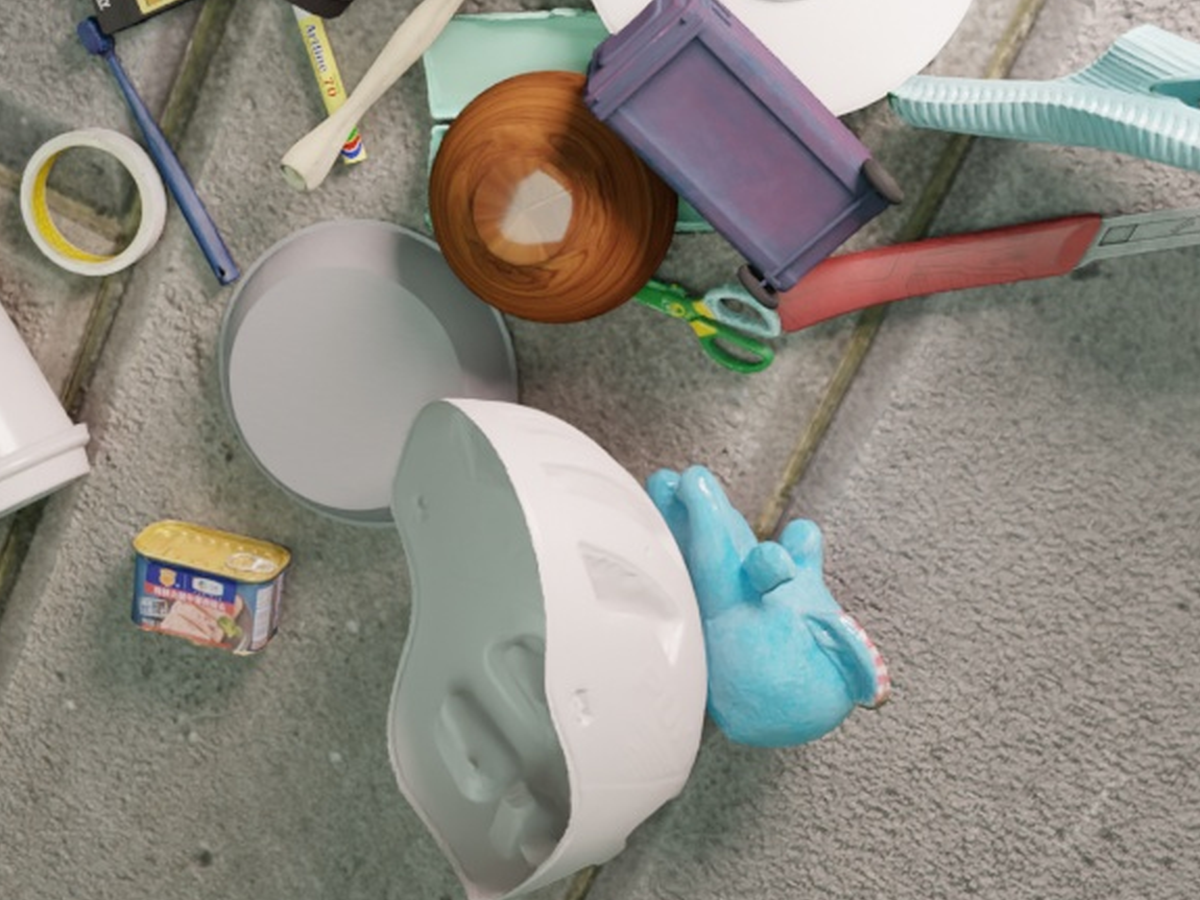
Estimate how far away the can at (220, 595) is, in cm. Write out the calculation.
Endpoints: (134, 569), (279, 604)
Actual span: about 9.8 cm
Span in pixels = sqrt((279 - 134)^2 + (604 - 569)^2) = 149 px
Focal length: about 1910 px
Distance = focal length * actual span / span in pixels = 1910 * 9.8 / 149 = 125.6 cm
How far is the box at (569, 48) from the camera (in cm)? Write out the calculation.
Endpoints: (432, 132), (711, 230)
Actual span: about 17.3 cm
Span in pixels = sqrt((711 - 432)^2 + (230 - 132)^2) = 296 px
Distance = focal length * actual span / span in pixels = 1910 * 17.3 / 296 = 111.6 cm
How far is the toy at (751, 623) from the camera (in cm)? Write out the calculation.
Endpoints: (701, 465), (778, 748)
Actual span: about 17.4 cm
Span in pixels = sqrt((778 - 701)^2 + (748 - 465)^2) = 293 px
Distance = focal length * actual span / span in pixels = 1910 * 17.4 / 293 = 113.4 cm
